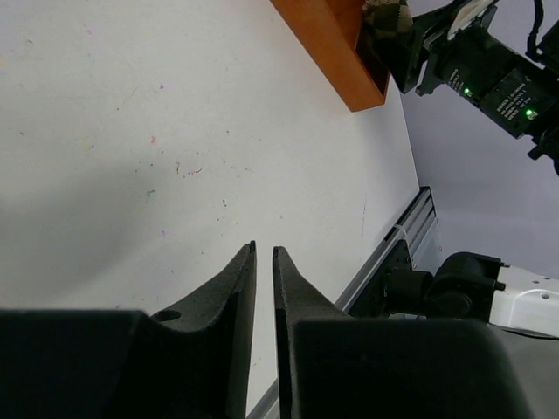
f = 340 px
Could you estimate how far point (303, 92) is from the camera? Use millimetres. 391mm
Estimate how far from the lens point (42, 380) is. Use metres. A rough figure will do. 0.03m
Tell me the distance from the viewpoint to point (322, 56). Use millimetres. 397mm
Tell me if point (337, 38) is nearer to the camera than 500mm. yes
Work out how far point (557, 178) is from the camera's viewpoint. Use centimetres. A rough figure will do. 56cm
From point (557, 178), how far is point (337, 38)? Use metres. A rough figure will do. 0.46m
